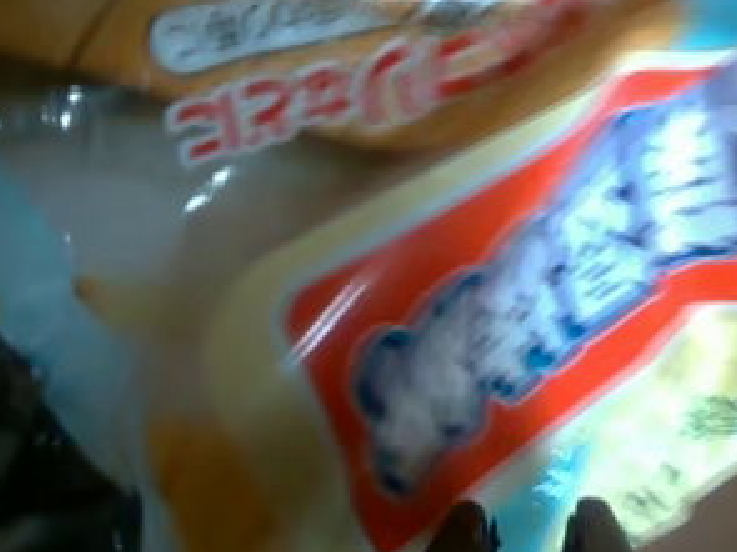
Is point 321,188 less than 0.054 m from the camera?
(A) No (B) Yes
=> A
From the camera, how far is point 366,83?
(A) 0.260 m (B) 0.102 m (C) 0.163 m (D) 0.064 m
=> B
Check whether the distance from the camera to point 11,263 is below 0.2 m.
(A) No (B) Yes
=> B
